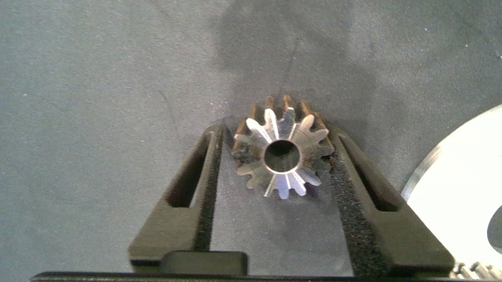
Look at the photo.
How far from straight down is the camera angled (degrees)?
22 deg
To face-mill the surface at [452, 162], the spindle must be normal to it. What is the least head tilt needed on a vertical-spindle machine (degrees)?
4 deg
